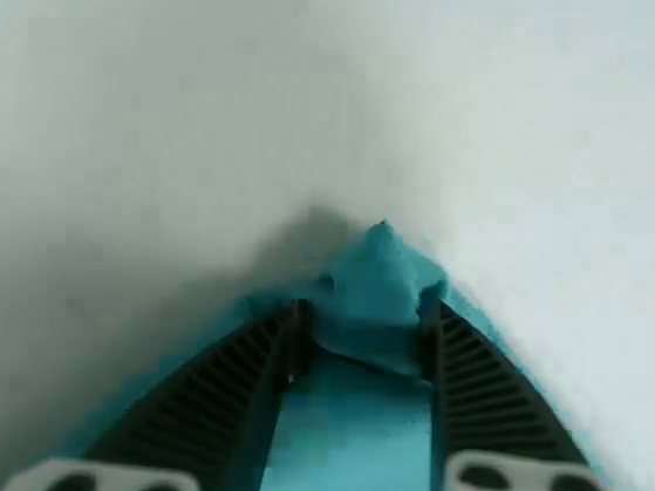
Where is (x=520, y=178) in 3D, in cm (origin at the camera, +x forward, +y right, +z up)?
(14.7, 5.4, 1.9)

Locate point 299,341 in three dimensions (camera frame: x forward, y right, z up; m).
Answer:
(0.123, -0.007, -0.022)

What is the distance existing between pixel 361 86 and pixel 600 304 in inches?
3.63

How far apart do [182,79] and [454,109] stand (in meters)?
0.07

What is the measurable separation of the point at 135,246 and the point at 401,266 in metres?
0.07

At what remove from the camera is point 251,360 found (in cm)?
10.8

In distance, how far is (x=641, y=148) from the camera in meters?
0.15

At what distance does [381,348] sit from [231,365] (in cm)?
3.9

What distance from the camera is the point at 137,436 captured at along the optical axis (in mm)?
86

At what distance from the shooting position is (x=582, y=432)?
151 millimetres

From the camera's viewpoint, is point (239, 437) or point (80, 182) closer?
point (239, 437)

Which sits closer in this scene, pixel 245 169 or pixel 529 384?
pixel 529 384

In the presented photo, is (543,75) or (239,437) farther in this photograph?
(543,75)

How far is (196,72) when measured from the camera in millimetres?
134

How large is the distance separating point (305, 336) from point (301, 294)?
1.2 cm

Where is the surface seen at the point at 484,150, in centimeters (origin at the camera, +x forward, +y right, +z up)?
(14.5, 4.3, 2.6)

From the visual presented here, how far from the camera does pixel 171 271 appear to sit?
134mm

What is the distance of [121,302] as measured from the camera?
133 millimetres

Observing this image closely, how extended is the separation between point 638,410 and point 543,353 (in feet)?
0.12

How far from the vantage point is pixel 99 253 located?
13.2cm

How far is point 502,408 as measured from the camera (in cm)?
9.2
